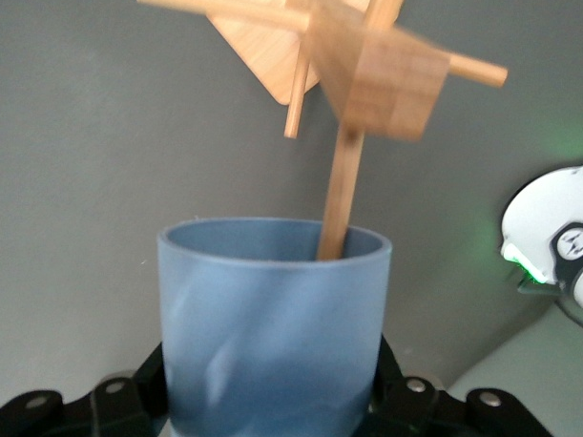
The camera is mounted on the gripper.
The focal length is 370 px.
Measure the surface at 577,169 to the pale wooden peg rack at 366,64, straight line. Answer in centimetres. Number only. 54.9
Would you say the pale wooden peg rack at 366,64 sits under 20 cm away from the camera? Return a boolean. true
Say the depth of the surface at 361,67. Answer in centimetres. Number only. 9.3
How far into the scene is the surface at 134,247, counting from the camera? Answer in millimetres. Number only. 547
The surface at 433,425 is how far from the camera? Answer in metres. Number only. 0.098
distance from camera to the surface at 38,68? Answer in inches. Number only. 15.8
